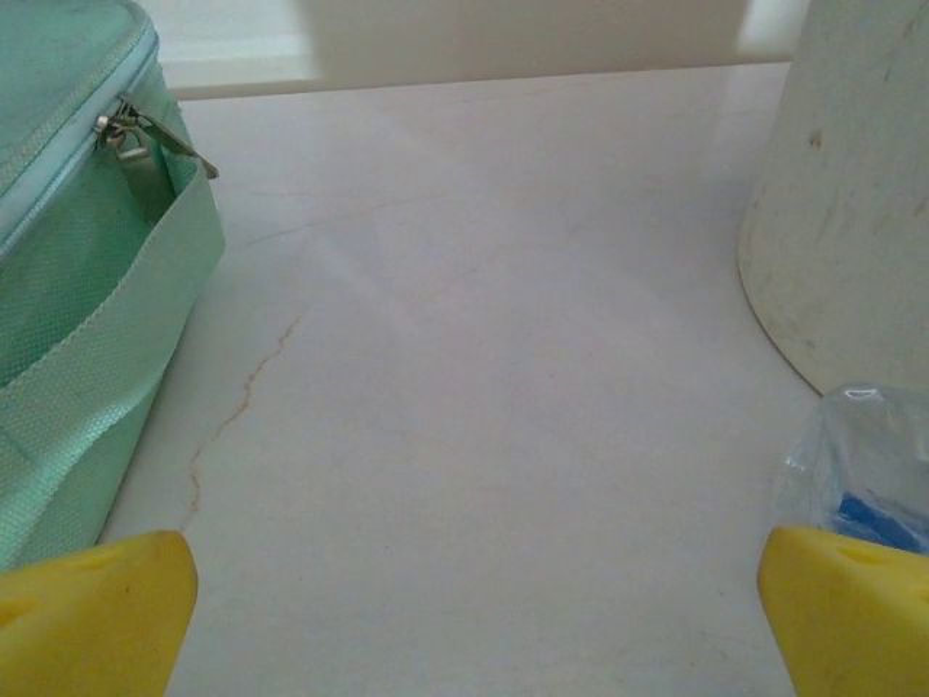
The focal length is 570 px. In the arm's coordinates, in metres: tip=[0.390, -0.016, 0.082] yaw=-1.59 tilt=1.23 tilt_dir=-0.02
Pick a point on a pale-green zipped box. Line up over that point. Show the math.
Pale-green zipped box: at (73, 291)
Where the gripper would land: (476, 678)
Error right in the image ≈ -0.106 m
Error up in the image ≈ 0.076 m
Image right, in the arm's axes = (cos(yaw), sin(yaw)) = (cos(-1.59), sin(-1.59)) = (-0.019, -1.000)
Image up, in the arm's axes = (-sin(yaw), cos(yaw)) = (1.000, -0.019)
Move = error right * image right + error up * image up = -0.106 * (-0.019, -1.000) + 0.076 * (1.000, -0.019) = (0.078, 0.105) m
New position = tip + move = (0.390, -0.016) + (0.078, 0.105) = (0.468, 0.089) m
Length of the move = sqrt(0.078^2 + 0.105^2) = 0.131 m
Lined up to begin with (within 0.02 m)? 0.131 >= 0.02, so no
